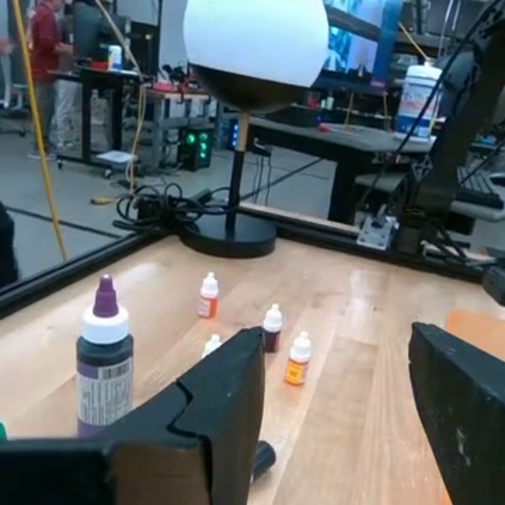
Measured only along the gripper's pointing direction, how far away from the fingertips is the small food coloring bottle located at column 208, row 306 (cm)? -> 34 cm more.
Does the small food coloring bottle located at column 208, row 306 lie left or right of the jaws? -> Left, judging by the image.
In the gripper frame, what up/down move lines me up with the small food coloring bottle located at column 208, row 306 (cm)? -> Move the gripper 16 cm down.
